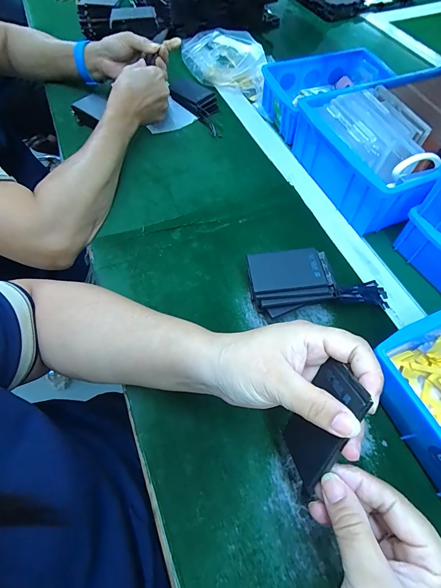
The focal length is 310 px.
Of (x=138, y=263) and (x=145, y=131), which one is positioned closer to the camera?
(x=138, y=263)

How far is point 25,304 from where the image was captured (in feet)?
0.910

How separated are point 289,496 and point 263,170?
0.424m

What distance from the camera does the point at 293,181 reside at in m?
0.467

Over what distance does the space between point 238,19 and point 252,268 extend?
2.386 ft

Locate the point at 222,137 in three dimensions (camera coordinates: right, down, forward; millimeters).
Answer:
(3, -265, 525)

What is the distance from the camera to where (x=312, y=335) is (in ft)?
0.667

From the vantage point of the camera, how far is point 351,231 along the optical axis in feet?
1.380

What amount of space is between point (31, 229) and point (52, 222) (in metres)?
0.022

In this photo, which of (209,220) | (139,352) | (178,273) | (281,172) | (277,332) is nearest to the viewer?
(277,332)

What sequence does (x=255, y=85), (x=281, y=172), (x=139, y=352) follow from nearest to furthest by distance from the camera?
(x=139, y=352) < (x=281, y=172) < (x=255, y=85)

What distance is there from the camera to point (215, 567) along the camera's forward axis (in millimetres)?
242

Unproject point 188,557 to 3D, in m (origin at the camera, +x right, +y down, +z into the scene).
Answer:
(-0.025, 0.207, 0.244)

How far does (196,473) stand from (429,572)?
17.5cm

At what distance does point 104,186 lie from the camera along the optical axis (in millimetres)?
396

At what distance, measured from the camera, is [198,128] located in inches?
21.21

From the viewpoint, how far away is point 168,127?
53.2 cm

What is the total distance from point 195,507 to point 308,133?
477 mm

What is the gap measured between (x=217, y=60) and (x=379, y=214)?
49.0 centimetres

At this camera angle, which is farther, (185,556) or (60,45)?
(60,45)

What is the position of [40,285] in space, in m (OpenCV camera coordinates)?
(-0.176, -0.008, 0.304)

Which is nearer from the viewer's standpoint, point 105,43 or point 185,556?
point 185,556

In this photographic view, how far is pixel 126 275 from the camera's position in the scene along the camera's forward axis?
0.380 metres
